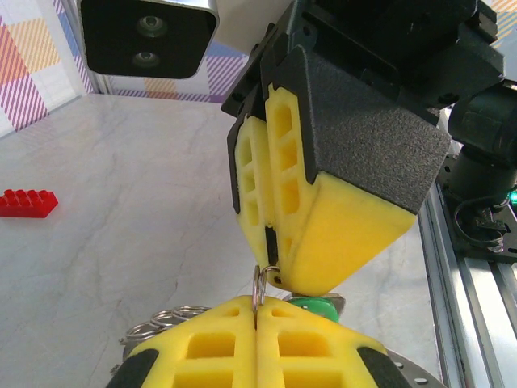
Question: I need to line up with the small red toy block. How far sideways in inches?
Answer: left 11.2 inches

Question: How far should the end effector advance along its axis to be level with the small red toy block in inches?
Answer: approximately 11.3 inches

